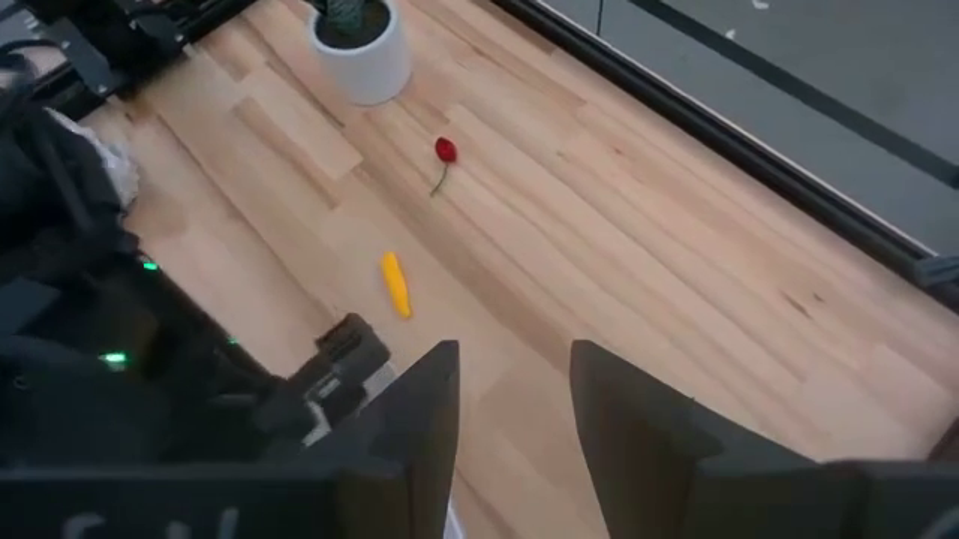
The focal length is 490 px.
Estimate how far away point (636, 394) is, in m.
0.077
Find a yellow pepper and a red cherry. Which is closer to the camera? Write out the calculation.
Yellow pepper: at (394, 277), depth ≈ 45.6 cm
Red cherry: at (444, 144), depth ≈ 50.5 cm
Comparison: 45.6 < 50.5
Closer: yellow pepper
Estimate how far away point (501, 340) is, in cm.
43.3
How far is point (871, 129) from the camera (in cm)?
150.7
